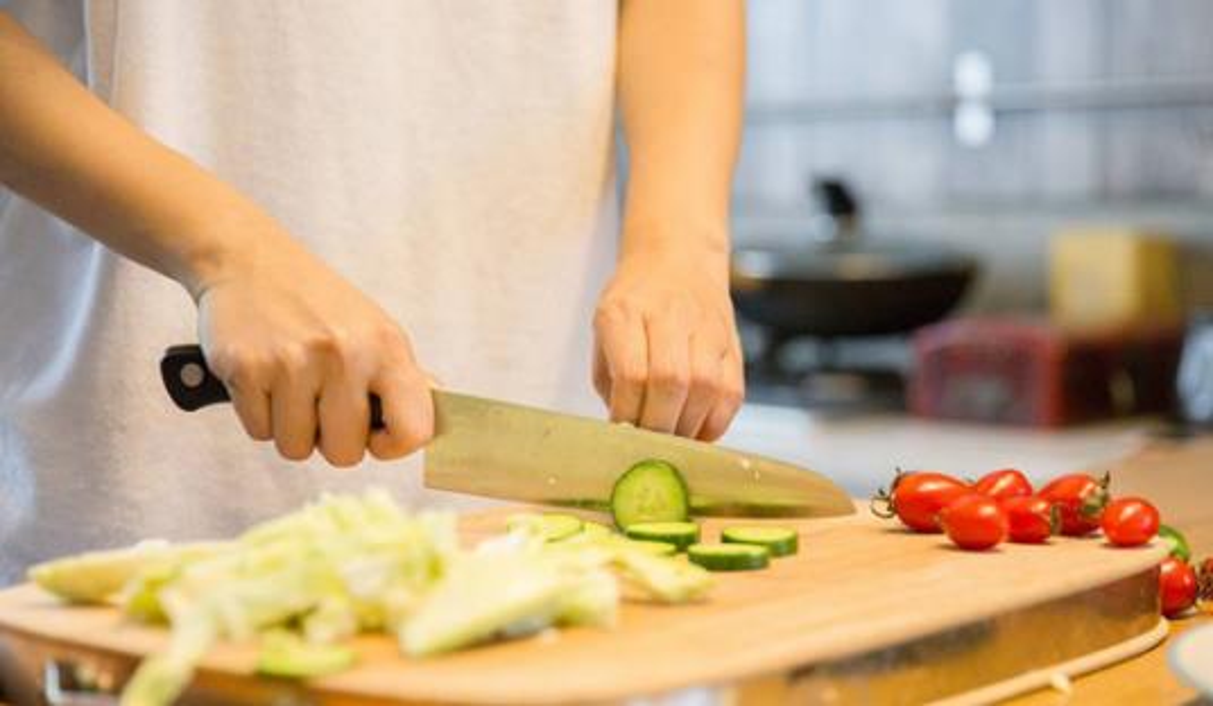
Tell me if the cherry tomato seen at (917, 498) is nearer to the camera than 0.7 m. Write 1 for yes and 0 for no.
0
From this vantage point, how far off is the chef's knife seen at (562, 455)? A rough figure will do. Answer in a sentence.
From where the picture was taken, the chef's knife seen at (562, 455) is about 1.6 m away.
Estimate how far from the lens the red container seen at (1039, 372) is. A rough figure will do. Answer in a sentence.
The distance between the lens and the red container seen at (1039, 372) is 2.6 m.
